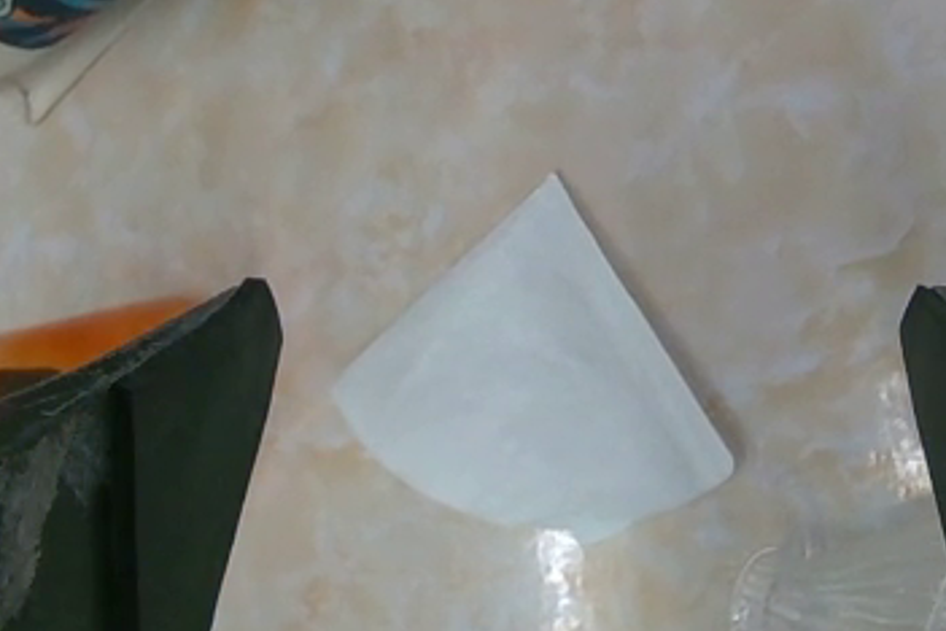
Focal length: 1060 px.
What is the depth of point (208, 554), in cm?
12.4
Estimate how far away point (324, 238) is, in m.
0.406
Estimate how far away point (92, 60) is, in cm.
47.9
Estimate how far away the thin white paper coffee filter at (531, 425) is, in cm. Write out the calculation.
Physical size ~ 10.4 cm
Opposite edges: (441, 281), (601, 537)
Size in pixels = sqrt((601 - 441)**2 + (537 - 281)**2) = 302 px
Depth = focal length * physical size / size in pixels = 1060 * 10.4 / 302 = 36.5 cm
